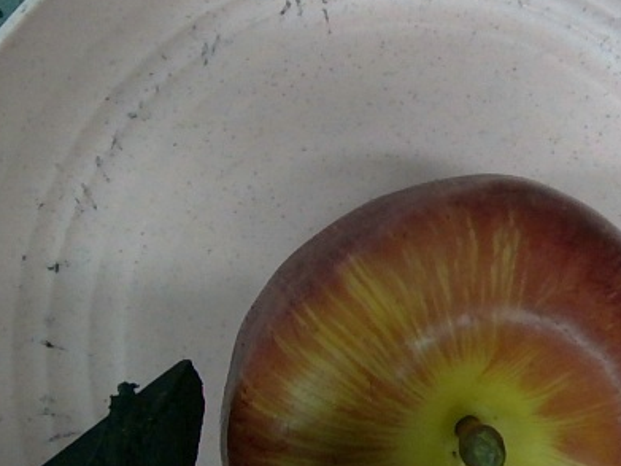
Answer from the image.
From fingertips to the plate near column 370, row 53, what's the distance? No need to be exact.
Approximately 93 mm.
What's the straight-line gap from fingertip to the apple near column 459, row 419? No need to be exact.
Approximately 19 mm.
